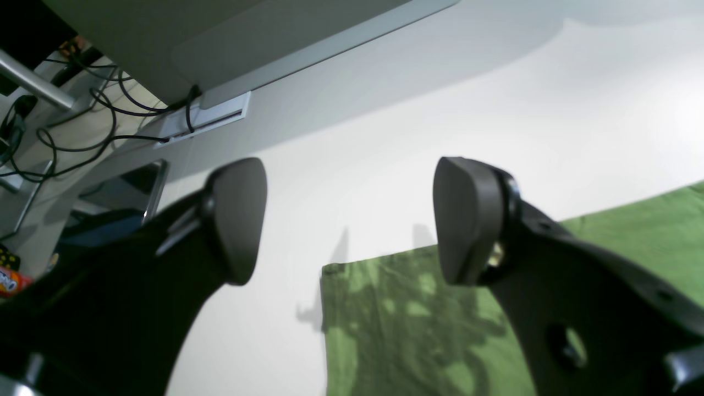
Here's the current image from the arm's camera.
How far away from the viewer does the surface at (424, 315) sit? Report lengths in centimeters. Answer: 27 cm.
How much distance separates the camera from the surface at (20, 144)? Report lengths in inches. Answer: 37 in.
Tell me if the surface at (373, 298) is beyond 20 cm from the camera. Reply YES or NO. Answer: YES.
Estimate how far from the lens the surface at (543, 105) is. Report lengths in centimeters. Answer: 32 cm.
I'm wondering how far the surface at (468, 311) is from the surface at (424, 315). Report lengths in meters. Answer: 0.04 m.
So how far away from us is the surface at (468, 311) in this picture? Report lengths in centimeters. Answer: 26 cm.
